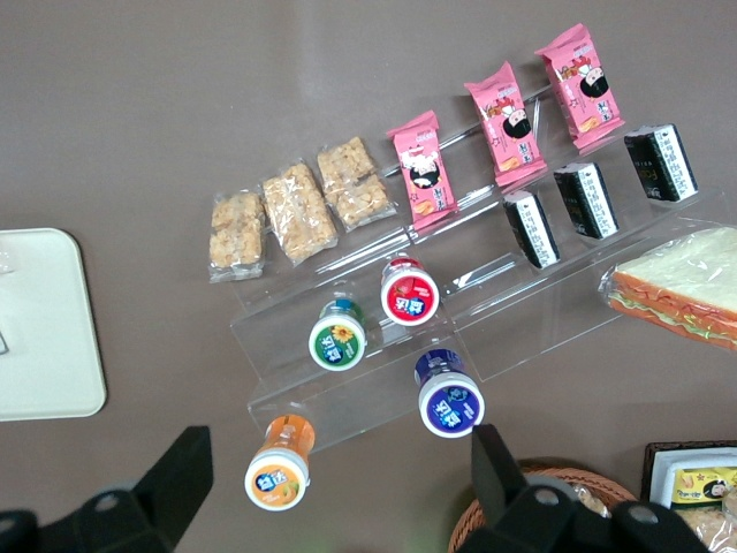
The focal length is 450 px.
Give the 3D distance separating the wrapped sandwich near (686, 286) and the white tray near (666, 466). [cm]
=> 37.2 cm
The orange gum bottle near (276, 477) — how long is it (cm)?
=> 9.2 cm
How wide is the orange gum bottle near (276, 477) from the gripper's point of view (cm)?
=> 5.0 cm
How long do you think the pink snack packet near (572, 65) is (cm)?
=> 12.0 cm
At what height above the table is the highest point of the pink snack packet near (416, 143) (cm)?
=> 6.7 cm
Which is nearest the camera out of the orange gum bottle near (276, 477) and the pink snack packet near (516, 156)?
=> the orange gum bottle
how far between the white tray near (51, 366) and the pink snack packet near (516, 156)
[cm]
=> 67.3 cm
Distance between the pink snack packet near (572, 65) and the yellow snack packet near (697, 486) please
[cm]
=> 59.4 cm
